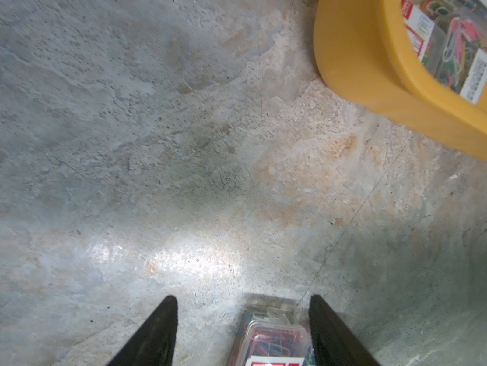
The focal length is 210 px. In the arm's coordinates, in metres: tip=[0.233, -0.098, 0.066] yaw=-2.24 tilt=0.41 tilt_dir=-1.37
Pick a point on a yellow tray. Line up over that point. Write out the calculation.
Yellow tray: pixel (371, 67)
Spot straight below the gripper: (221, 247)
Gap right in the picture ≈ 0.064 m
Gap up in the picture ≈ 0.101 m
Picture right, in the arm's axes = (cos(yaw), sin(yaw)) = (cos(-2.24), sin(-2.24)) = (-0.620, -0.784)
Picture up, in the arm's axes = (-sin(yaw), cos(yaw)) = (0.784, -0.620)
Move = gap right × picture right + gap up × picture up = 0.064 × (-0.620, -0.784) + 0.101 × (0.784, -0.620) = (0.040, -0.113) m
Target = tip + move = (0.233, -0.098) + (0.040, -0.113) = (0.273, -0.211) m
Distance to move = √(0.040² + (-0.113)²) = 0.120 m
Already lined up (within 0.02 m)? 0.120 ≥ 0.02, so no
